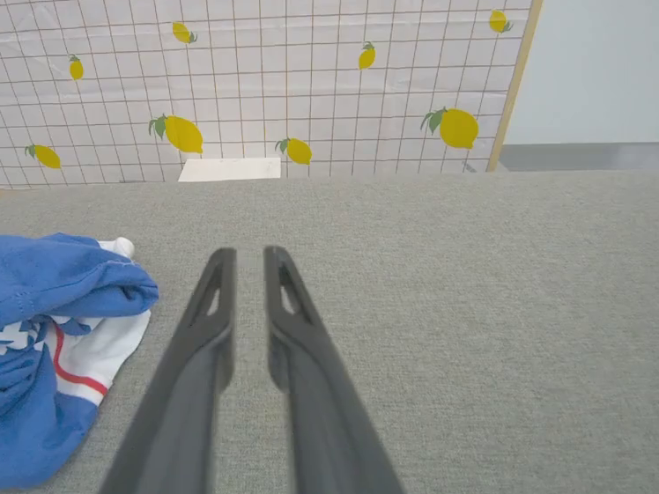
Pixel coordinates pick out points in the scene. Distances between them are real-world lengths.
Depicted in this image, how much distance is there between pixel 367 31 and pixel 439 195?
525mm

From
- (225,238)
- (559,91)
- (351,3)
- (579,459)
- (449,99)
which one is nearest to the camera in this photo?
(579,459)

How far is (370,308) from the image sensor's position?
11.63 inches

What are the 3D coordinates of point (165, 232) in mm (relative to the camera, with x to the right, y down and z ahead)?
(-141, -13, 352)

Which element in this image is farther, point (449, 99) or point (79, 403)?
point (449, 99)

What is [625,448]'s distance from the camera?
0.240 m

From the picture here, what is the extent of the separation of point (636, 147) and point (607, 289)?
113.3 centimetres

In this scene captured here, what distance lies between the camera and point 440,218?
392 mm

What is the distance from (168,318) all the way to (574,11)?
3.693ft

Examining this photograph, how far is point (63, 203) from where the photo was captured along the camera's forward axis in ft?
1.302

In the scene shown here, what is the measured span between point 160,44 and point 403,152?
551 mm

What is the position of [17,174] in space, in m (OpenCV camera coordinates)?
(-0.737, -0.173, 0.886)

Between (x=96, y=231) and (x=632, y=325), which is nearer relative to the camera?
(x=632, y=325)

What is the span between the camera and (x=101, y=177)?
0.912 m

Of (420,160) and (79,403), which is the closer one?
(79,403)

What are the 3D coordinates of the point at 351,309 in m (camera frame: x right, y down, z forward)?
(0.014, 0.040, 0.294)

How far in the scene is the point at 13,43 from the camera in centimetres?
71.6

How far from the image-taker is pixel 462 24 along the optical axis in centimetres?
82.6

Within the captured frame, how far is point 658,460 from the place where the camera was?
237 millimetres

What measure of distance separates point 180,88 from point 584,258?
0.751 meters

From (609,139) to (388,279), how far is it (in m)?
1.160

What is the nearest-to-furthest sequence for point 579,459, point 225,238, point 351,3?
point 579,459
point 225,238
point 351,3

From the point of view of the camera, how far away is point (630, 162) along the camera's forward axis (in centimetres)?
127.4
